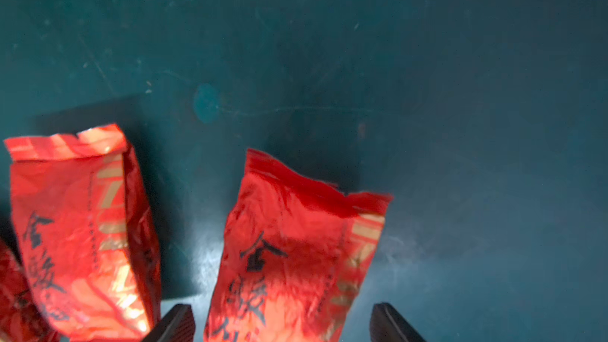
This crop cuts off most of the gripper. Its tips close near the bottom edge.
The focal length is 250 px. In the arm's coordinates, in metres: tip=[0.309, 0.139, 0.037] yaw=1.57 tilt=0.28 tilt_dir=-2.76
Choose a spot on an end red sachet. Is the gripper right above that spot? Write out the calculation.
End red sachet: pixel (293, 270)
Spot straight below the gripper: (277, 321)
Gap right in the image ~ 0.006 m
Gap up in the image ~ 0.024 m
Image right, in the arm's axes = (cos(yaw), sin(yaw)) = (cos(1.57), sin(1.57)) = (0.001, 1.000)
Image up, in the arm's axes = (-sin(yaw), cos(yaw)) = (-1.000, 0.001)
Move = gap right * image right + gap up * image up = 0.006 * (0.001, 1.000) + 0.024 * (-1.000, 0.001) = (-0.024, 0.006) m
Target = tip + move = (0.309, 0.139) + (-0.024, 0.006) = (0.285, 0.145) m
Length of the move = sqrt((-0.024)**2 + 0.006**2) = 0.025 m
Lined up (within 0.02 m)? 0.025 >= 0.02, so no
